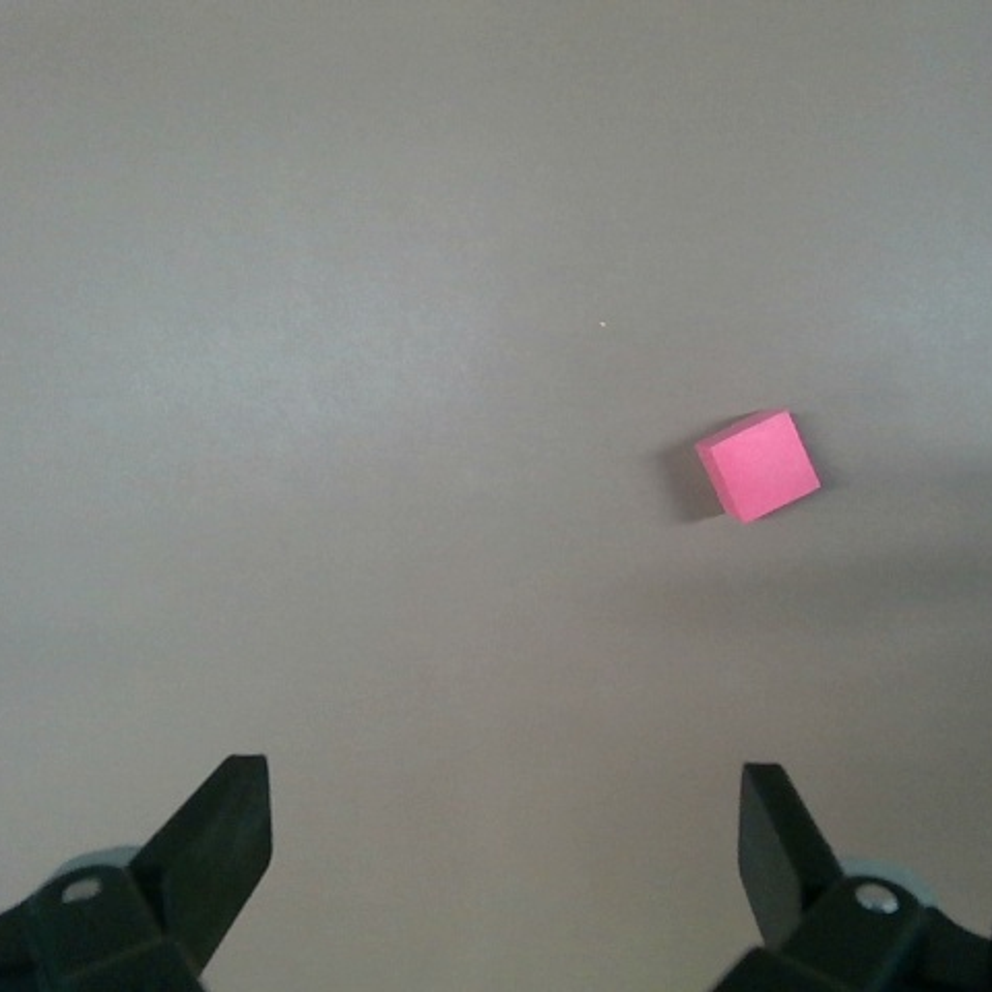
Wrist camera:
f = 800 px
Which horizontal and vertical shift centers the end effector on the pink cube at x=759, y=466? (in inches) -> right 5.9 in / up 2.2 in
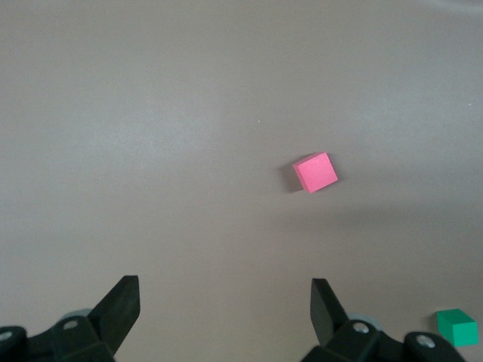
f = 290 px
Which horizontal and vertical shift centers the end effector on the pink cube at x=314, y=170? (in inches) -> right 5.6 in / up 2.2 in
